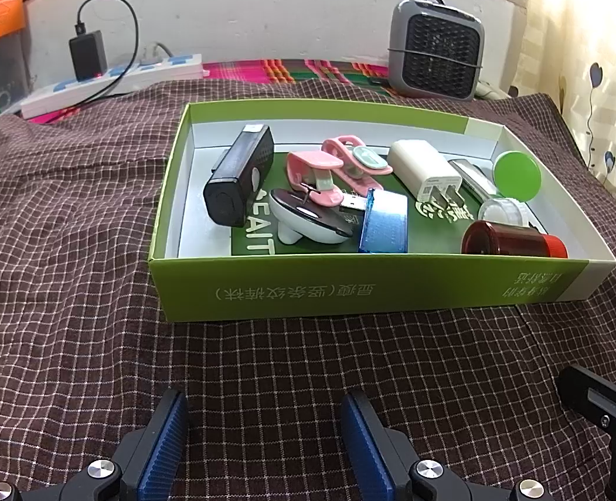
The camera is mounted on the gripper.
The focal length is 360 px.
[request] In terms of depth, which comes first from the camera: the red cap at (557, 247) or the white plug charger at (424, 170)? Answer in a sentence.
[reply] Of the red cap at (557, 247) and the white plug charger at (424, 170), the lower depth value goes to the red cap.
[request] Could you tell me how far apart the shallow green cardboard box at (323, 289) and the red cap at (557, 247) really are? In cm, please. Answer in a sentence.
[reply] The shallow green cardboard box at (323, 289) and the red cap at (557, 247) sit about 12.9 centimetres from each other.
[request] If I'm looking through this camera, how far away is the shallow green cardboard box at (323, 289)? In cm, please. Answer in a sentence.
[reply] The distance from the camera to the shallow green cardboard box at (323, 289) is 13.0 centimetres.
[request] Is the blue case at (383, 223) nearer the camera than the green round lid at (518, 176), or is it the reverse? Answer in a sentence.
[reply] Between the blue case at (383, 223) and the green round lid at (518, 176), the one more in the foreground is the blue case.
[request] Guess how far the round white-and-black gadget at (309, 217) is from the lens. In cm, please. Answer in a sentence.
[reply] The camera is separated from the round white-and-black gadget at (309, 217) by 15.0 centimetres.
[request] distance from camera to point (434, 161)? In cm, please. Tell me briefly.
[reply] Along the camera's viewing axis, point (434, 161) is 21.0 centimetres out.
